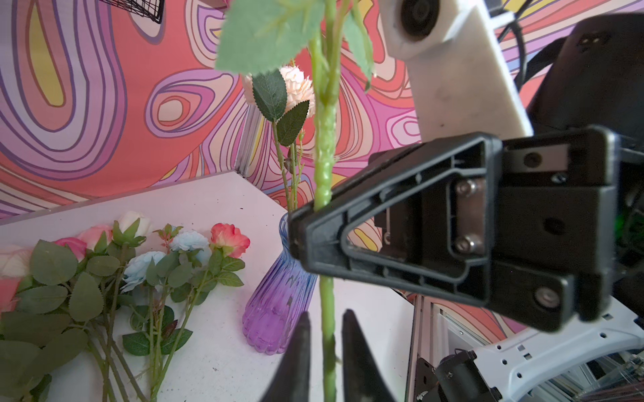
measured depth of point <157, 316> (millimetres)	338
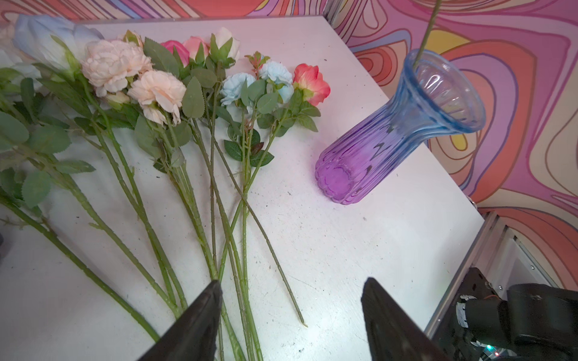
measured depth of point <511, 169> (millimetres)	474
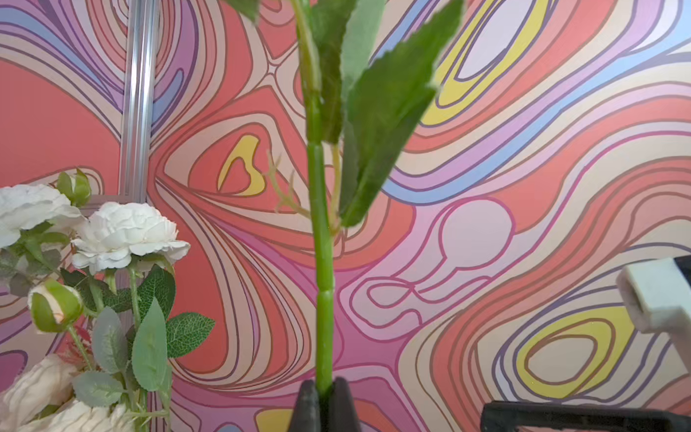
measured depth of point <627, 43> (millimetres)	409
